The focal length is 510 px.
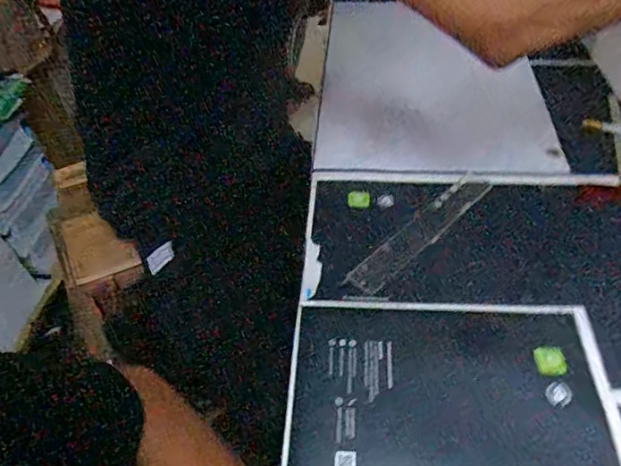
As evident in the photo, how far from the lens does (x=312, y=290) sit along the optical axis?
0.537 metres

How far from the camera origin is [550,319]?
49.4 cm

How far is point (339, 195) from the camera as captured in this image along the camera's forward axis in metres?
0.637

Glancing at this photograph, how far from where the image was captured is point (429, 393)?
1.500ft

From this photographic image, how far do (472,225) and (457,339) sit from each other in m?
0.153

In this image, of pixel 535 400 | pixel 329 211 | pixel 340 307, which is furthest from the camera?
pixel 329 211

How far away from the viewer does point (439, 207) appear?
604 mm

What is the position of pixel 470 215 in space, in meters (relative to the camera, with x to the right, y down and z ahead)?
(0.188, -0.021, 0.595)

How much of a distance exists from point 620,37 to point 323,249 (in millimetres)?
509

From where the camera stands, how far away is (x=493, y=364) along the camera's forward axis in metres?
0.470

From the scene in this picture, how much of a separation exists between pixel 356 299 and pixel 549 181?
299 millimetres

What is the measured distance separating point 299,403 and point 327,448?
46 millimetres

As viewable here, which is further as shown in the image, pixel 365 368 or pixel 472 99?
pixel 472 99

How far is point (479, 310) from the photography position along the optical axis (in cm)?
50.8

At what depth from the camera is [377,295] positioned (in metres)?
0.528

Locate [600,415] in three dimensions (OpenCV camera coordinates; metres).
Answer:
(0.250, 0.157, 0.433)

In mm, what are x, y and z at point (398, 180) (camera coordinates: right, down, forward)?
(113, -67, 645)

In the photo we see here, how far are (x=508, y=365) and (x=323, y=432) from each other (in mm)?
183

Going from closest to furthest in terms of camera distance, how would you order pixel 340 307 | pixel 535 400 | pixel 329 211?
pixel 535 400
pixel 340 307
pixel 329 211

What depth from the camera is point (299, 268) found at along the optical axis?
55.3 centimetres

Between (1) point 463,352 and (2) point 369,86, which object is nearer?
(1) point 463,352

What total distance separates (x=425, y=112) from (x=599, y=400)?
1.625 ft

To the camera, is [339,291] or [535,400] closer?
[535,400]
